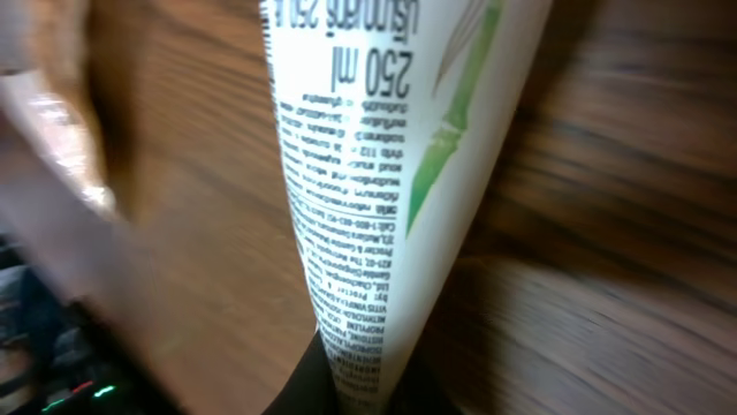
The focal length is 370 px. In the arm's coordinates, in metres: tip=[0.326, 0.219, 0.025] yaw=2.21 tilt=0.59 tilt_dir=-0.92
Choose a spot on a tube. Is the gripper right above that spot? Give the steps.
Tube: at (397, 73)
Going straight down, the gripper lands at: (422, 279)
Offset right in the picture ≈ 0.015 m (measured parallel to the ground, though from here the point appears left of the landing spot)
Offset up in the picture ≈ 0.066 m
Picture right, in the arm's axes = (cos(yaw), sin(yaw)) = (cos(2.21), sin(2.21)) = (-0.597, 0.803)
Picture up, in the arm's axes = (-sin(yaw), cos(yaw)) = (-0.803, -0.597)
Move = offset right * picture right + offset up * picture up = 0.015 * (-0.597, 0.803) + 0.066 * (-0.803, -0.597) = (-0.062, -0.027) m
Target = tip + move = (0.326, 0.219) + (-0.062, -0.027) = (0.264, 0.192) m
Length of the move = sqrt((-0.062)^2 + (-0.027)^2) = 0.068 m
Lined up (within 0.02 m)? 0.068 >= 0.02, so no
